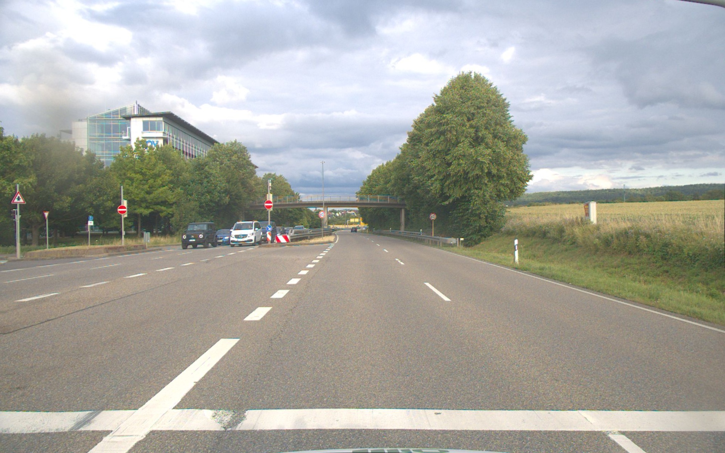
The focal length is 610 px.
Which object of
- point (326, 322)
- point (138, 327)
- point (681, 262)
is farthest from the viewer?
point (681, 262)

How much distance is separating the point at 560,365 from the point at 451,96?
42.6 metres

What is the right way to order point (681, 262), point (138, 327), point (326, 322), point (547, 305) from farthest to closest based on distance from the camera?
1. point (681, 262)
2. point (547, 305)
3. point (326, 322)
4. point (138, 327)

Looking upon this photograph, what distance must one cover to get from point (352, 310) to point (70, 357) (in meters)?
5.11

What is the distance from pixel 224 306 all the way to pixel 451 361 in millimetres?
5934

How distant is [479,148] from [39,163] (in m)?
39.5

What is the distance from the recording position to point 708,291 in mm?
15543

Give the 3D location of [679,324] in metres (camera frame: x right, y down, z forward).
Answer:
(5.02, 1.56, 9.83)

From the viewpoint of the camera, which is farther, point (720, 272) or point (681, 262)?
point (681, 262)

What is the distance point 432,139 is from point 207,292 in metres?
35.9

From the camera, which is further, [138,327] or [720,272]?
[720,272]

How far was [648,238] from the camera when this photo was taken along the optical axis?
72.9ft

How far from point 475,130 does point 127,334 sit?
4194cm

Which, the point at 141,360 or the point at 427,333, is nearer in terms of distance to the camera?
the point at 141,360

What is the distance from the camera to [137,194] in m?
75.2

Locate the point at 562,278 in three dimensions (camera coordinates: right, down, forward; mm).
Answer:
(5693, 1558, 17918)

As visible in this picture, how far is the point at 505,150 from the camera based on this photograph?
46.0 metres

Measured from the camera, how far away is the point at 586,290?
48.4ft

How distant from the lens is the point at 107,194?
58.1 meters

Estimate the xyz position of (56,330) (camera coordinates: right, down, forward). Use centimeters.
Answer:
(-454, 149, 888)

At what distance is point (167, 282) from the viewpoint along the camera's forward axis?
1635 cm

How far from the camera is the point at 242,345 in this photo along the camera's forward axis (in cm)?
768

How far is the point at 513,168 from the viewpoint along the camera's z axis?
154 ft
